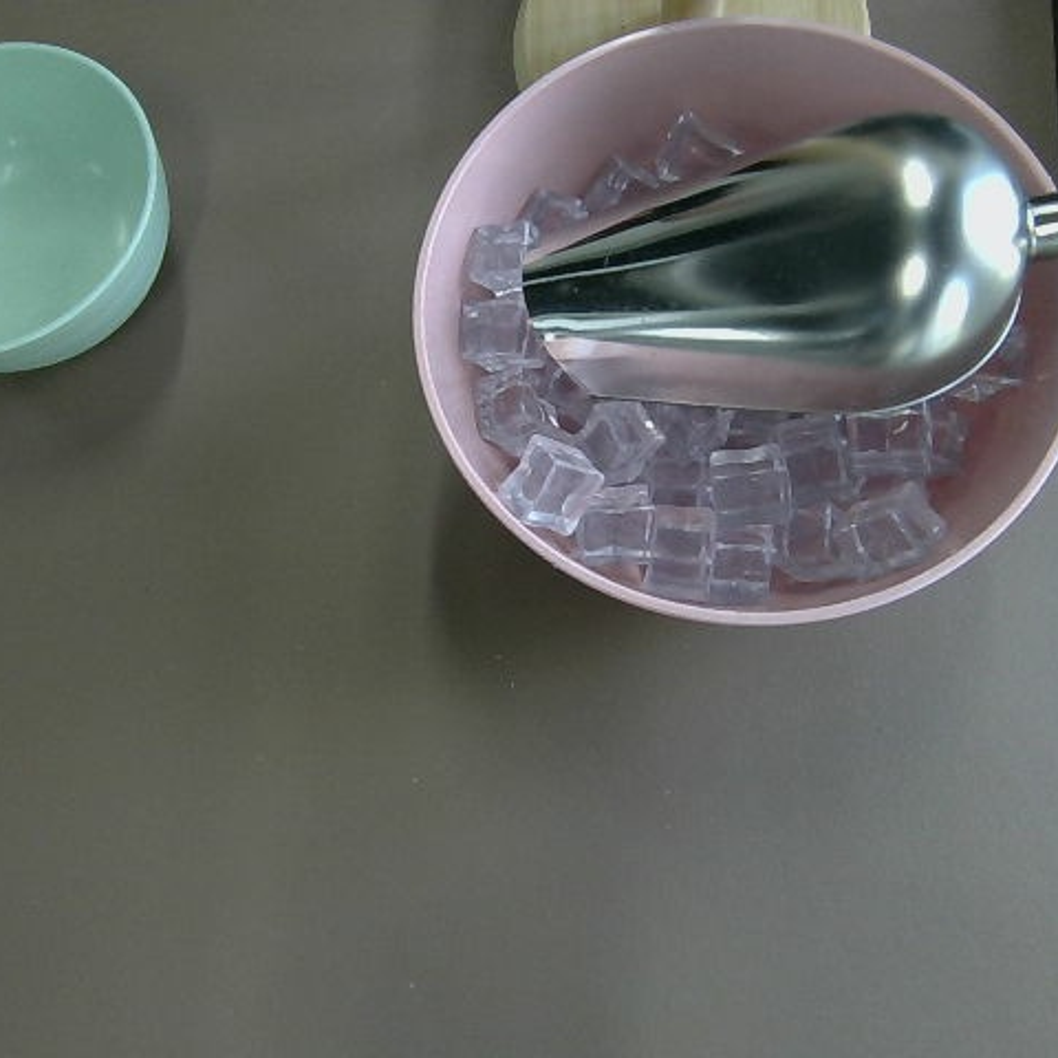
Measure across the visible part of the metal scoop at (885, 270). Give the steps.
Physical span ~ 8.2 cm
Opposite edges: (827, 134), (938, 391)
Span in pixels = sqrt((938 - 827)**2 + (391 - 134)**2) = 280 px
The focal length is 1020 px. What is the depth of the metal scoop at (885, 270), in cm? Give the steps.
Distance = focal length * physical span / span in pixels = 1020 * 8.2 / 280 = 29.9 cm
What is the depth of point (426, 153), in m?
0.43
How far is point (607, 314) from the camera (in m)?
0.32
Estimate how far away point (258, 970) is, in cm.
35.6
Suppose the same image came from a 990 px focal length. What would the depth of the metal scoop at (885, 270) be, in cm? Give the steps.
Distance = focal length * physical span / span in pixels = 990 * 8.2 / 280 = 29.0 cm
